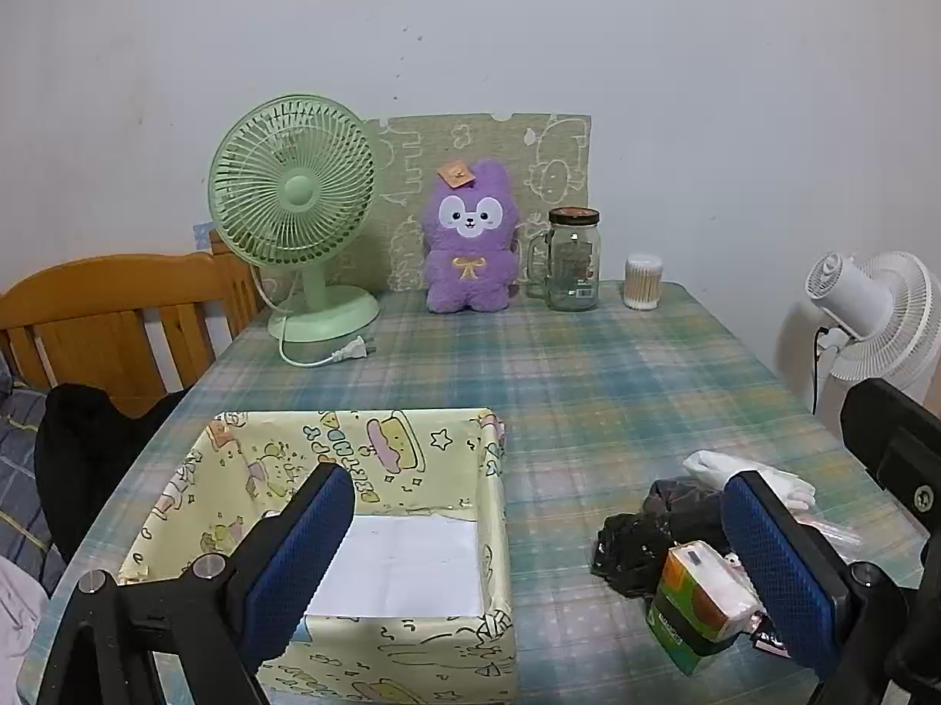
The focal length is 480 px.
> What's the purple plush's width, in millimeters? A rough figure will do.
130mm
> Could you estimate how far the green desk fan is from the camera, in millimeters? A rough figure will do.
478mm
> Calculate the distance from the yellow patterned box located at x=415, y=462 to the purple plush located at x=467, y=222. I need it in millimeters. A rough figure will do.
436mm
> Along its longest axis, how long is the purple plush, in millimeters? A rough figure will do.
186mm
